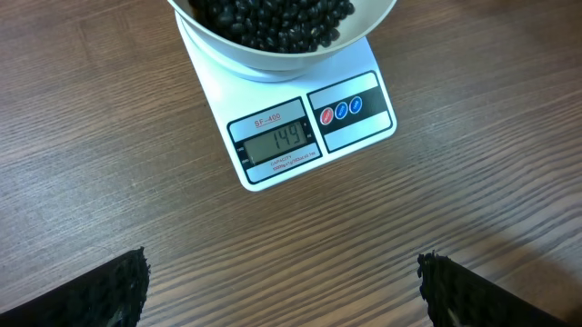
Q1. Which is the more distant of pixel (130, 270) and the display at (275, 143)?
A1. display at (275, 143)

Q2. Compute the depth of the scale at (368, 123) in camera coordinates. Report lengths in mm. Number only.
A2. 265

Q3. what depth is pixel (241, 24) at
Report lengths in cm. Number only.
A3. 21.1

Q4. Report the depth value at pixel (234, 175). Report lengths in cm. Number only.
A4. 26.2

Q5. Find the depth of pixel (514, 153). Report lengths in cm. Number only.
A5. 30.7

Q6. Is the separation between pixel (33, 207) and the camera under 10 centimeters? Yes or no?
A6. no

